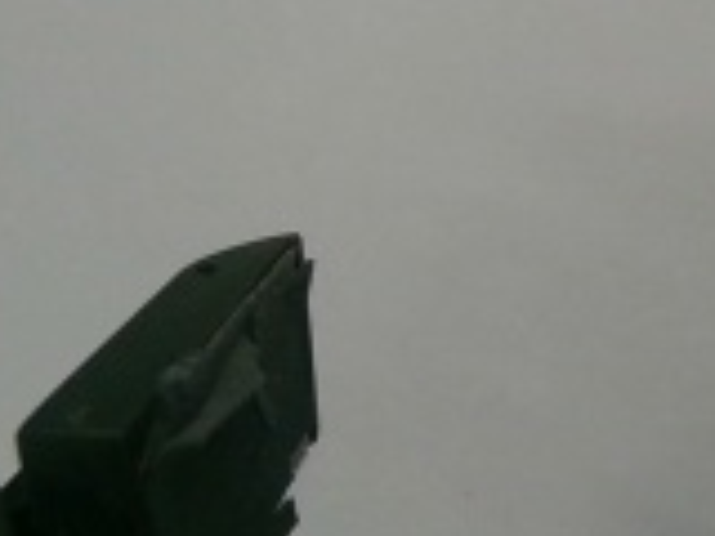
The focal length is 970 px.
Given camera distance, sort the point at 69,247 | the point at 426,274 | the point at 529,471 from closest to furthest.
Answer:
the point at 529,471 → the point at 426,274 → the point at 69,247

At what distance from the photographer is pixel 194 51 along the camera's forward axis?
248 millimetres

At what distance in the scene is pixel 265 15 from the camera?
249 mm

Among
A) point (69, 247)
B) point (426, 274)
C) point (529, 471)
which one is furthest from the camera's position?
point (69, 247)

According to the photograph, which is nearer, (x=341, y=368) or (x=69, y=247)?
(x=341, y=368)

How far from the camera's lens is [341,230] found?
0.204 metres

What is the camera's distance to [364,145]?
0.216 metres

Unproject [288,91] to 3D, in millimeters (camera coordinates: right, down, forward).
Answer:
(-15, -41, 231)

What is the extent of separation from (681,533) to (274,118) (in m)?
0.129

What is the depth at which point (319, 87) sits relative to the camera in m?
0.230

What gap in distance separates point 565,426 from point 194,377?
0.104 m

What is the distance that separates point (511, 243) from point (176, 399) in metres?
0.125

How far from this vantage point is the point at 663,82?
8.03 inches

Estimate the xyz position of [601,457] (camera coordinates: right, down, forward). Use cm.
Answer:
(4.1, 3.2, 16.1)

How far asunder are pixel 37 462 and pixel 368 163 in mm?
148

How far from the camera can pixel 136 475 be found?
69mm

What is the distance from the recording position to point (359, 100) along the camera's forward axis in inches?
8.84

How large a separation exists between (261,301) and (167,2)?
19.1 centimetres

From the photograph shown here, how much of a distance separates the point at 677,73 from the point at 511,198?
48mm

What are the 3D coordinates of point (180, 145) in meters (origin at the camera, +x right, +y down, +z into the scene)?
(-0.038, -0.028, 0.231)

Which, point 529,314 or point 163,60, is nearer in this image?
point 529,314

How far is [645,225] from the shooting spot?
0.606ft

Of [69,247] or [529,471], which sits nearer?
[529,471]
